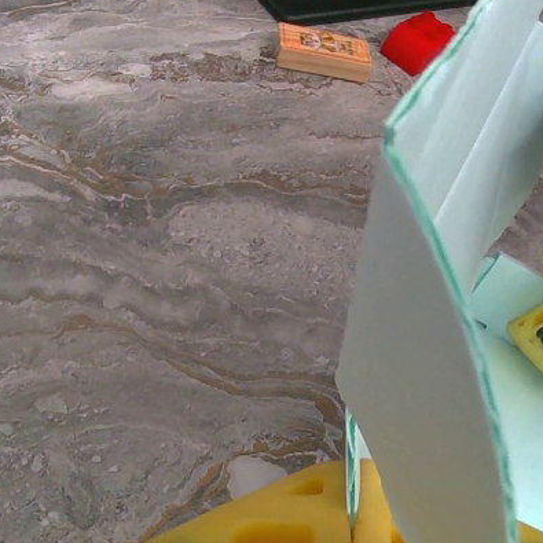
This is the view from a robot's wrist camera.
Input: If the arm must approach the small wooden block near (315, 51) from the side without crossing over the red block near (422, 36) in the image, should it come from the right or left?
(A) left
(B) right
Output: (A)
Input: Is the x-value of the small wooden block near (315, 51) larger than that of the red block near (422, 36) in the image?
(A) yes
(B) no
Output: (B)
